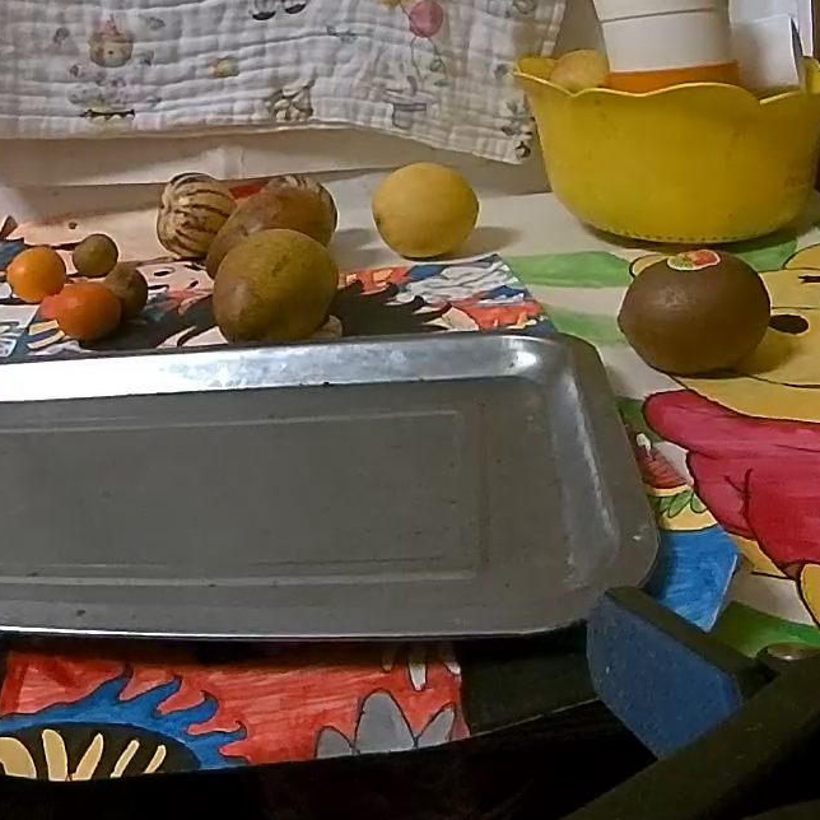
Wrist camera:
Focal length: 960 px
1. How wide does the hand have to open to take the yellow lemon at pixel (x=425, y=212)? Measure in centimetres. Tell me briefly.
I'd say 6 centimeters.
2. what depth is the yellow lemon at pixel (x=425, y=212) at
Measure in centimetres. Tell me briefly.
It's about 53 centimeters away.
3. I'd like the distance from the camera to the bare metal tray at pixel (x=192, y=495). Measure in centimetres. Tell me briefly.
Roughly 32 centimeters from the viewpoint.
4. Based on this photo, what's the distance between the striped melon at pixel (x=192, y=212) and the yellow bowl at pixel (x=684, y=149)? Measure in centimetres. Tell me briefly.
roughly 29 centimeters
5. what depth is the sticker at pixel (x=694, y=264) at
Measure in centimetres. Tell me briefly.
It's 35 centimeters away.
